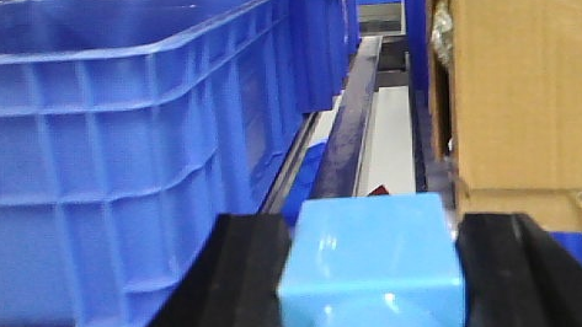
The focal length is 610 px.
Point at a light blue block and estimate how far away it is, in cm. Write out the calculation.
Location: (373, 285)
Edges: (281, 301), (464, 301)
Span in pixels = 464 - 281 = 183 px
True span ≈ 2.7 cm
Distance = focal length * true span / span in pixels = 610 * 2.7 / 183 = 9.0 cm
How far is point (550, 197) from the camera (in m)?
0.42
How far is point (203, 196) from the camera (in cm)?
36.7
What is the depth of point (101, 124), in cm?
31.1
